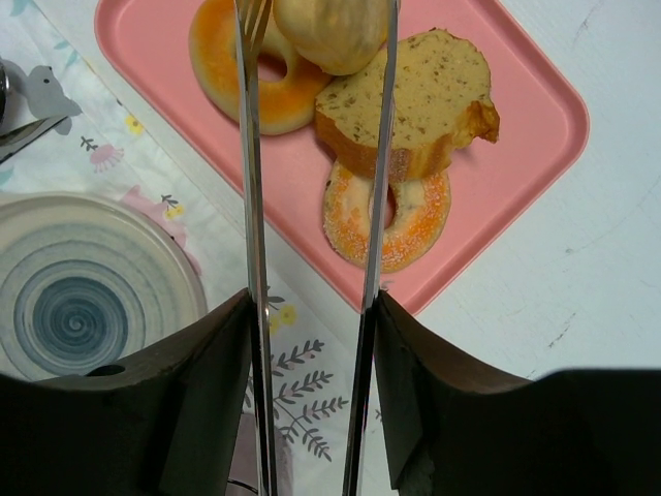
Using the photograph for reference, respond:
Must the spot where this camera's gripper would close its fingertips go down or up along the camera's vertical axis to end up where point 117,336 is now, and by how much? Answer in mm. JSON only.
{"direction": "down", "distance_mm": 43}

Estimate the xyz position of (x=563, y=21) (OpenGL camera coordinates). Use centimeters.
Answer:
(16.9, 16.9, -29.1)

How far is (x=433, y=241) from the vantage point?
27.3 centimetres

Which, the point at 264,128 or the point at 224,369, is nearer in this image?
the point at 224,369

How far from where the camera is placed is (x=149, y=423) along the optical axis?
0.063 m

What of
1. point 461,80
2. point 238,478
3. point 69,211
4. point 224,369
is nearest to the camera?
point 224,369

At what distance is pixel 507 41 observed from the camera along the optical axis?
0.939 feet

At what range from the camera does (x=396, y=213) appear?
270mm

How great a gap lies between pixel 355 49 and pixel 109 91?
181mm

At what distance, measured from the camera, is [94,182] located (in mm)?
284

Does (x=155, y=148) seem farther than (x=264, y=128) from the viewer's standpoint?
Yes

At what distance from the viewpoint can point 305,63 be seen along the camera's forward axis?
0.812 ft

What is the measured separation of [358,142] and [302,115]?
5.2cm

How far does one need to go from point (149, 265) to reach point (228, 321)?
0.201 meters

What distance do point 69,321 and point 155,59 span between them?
0.195 meters

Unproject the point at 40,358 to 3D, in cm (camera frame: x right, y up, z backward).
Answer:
(-20.9, -7.5, -28.8)

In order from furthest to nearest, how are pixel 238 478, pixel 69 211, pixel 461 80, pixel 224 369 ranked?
pixel 238 478, pixel 69 211, pixel 461 80, pixel 224 369

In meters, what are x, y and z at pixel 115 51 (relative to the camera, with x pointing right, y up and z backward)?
(-0.149, 0.141, -0.277)

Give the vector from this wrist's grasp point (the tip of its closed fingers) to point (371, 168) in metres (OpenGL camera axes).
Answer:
(0.031, 0.068, -0.095)

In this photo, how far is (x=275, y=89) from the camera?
0.250 metres

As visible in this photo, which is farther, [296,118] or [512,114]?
[512,114]

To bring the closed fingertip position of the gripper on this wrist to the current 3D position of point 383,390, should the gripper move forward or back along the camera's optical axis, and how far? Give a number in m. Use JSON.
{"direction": "back", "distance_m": 0.031}

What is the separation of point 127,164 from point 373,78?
18.0 cm

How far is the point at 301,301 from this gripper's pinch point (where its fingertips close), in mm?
154

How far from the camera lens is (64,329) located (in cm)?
28.7

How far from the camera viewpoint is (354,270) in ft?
0.978

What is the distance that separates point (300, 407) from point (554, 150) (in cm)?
27.0
